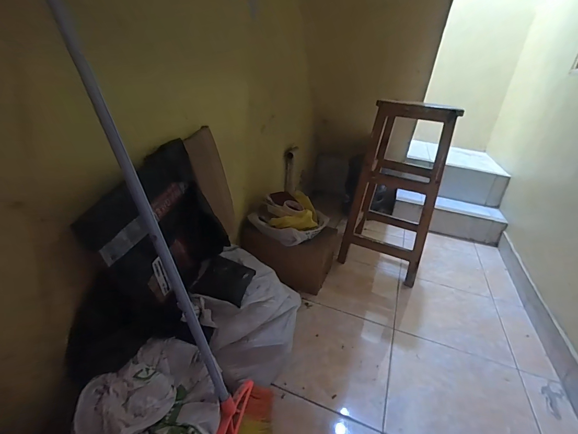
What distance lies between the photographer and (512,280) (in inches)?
58.17

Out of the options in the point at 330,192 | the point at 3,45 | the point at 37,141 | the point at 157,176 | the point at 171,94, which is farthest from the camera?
the point at 330,192

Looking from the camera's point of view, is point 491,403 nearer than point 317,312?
Yes

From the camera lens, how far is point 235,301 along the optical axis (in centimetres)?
80.4

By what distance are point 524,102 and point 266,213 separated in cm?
196.5

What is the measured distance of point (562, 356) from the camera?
100.6 cm

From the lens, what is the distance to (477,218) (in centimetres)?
179.8

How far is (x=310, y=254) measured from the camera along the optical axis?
4.143ft

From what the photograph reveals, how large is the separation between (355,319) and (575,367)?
0.67 metres

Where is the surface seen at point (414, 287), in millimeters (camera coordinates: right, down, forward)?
(578, 325, 1403)

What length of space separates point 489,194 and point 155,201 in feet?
6.78

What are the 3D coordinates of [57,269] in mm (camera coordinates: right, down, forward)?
(-468, 105, 614)

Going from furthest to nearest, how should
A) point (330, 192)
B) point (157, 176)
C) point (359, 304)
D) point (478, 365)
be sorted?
1. point (330, 192)
2. point (359, 304)
3. point (478, 365)
4. point (157, 176)

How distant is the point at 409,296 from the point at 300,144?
1.17 m

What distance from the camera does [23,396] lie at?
1.844 feet

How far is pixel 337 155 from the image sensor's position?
2.13 m

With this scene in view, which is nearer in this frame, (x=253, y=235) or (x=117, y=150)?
(x=117, y=150)

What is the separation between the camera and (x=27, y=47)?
482 millimetres

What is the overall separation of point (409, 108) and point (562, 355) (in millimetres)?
995

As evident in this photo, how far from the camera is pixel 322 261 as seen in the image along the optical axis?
1.28 m

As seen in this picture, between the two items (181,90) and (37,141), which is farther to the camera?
(181,90)

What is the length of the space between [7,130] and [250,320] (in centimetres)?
62.4

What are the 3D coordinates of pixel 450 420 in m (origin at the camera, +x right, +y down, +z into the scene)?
(0.439, 0.550, 0.824)
